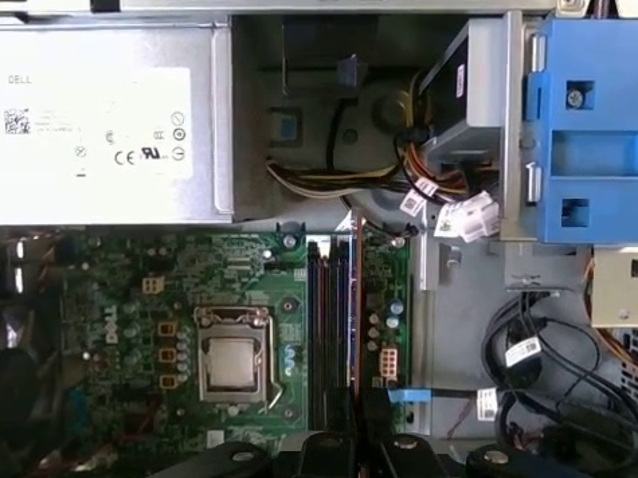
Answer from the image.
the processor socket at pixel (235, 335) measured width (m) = 0.050
